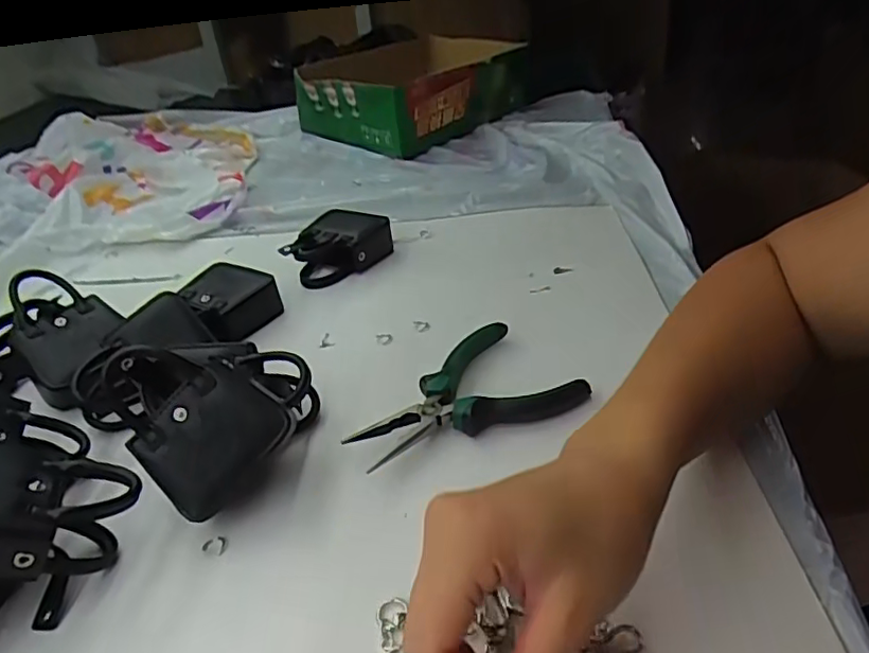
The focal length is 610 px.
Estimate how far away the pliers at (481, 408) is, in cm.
40.8
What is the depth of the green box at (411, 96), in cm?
91.6
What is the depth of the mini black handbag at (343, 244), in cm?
58.6
